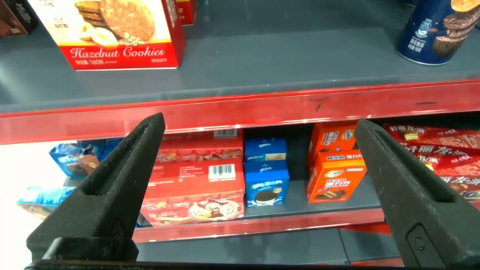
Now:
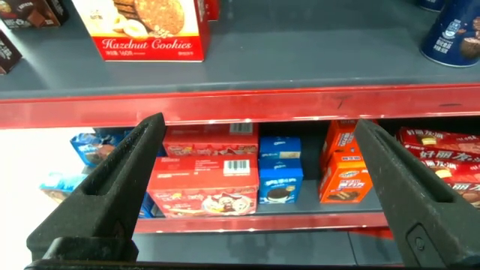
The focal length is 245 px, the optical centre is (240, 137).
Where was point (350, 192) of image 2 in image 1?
[337, 191]
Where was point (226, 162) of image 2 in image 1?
[211, 167]
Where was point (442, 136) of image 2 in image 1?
[424, 131]
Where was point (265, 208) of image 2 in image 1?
[253, 211]
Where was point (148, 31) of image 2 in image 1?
[118, 39]
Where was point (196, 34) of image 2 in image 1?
[169, 40]
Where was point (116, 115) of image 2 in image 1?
[89, 128]
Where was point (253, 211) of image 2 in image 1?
[242, 215]
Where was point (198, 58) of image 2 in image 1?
[172, 65]
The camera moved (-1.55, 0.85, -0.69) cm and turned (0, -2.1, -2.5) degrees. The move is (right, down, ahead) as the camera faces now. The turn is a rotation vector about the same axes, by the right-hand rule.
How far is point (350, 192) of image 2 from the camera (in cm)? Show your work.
Match in image 1: (337, 191)
Lens distortion: small
Corrected for the turn = (337, 191) rotated by (0, 2.1, 2.5) degrees = (345, 196)
Disparity in x = 345 - 350 = -5 px, too small to triangulate
Depth by eye ~ 60.5 cm
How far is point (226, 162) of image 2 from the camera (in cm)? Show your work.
Match in image 1: (211, 167)
Lens distortion: small
Corrected for the turn = (211, 167) rotated by (0, 2.1, 2.5) degrees = (219, 166)
Disparity in x = 219 - 226 = -7 px, too small to triangulate
Depth by eye ~ 54.8 cm
